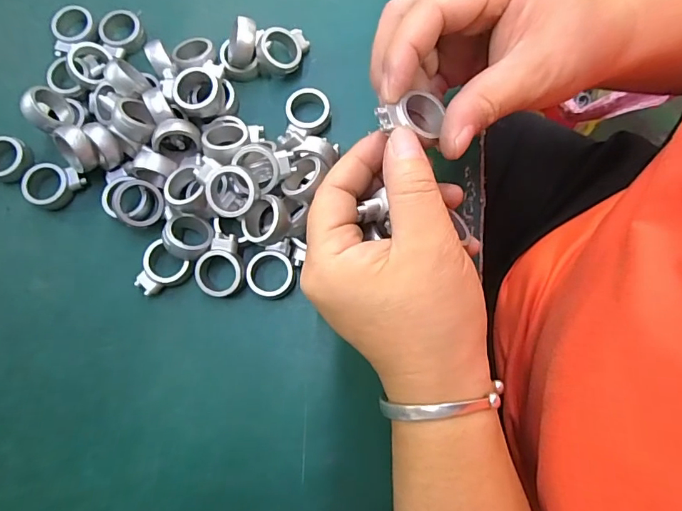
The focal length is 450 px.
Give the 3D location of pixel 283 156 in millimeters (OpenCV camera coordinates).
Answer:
(-30, -51, 235)

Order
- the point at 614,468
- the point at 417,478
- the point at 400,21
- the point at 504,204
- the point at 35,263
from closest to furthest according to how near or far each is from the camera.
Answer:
the point at 614,468 < the point at 417,478 < the point at 400,21 < the point at 35,263 < the point at 504,204

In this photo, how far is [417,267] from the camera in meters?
0.17

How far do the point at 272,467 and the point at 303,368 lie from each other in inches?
2.04

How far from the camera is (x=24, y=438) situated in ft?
0.77

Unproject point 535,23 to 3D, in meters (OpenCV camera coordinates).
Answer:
(0.082, -0.098, 0.195)

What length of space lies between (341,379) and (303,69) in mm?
188

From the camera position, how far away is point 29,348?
245 mm

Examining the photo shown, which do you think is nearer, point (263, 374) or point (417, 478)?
point (417, 478)

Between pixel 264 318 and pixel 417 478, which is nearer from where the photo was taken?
pixel 417 478

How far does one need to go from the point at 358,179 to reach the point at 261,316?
0.328ft

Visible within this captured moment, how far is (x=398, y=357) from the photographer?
0.572 ft

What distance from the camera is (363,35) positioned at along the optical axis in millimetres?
288

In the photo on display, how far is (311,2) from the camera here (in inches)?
11.52

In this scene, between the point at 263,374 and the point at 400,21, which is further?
the point at 263,374

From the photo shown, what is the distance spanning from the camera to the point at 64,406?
0.24m

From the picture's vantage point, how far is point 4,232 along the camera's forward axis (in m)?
0.26

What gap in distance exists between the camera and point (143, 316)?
248 millimetres

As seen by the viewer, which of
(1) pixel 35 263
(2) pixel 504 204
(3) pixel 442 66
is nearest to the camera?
(3) pixel 442 66

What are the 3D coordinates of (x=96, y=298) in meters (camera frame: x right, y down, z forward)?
(-0.137, 0.024, 0.251)

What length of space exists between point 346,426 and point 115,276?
0.499ft

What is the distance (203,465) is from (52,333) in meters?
0.11

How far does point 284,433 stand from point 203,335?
6.8 centimetres
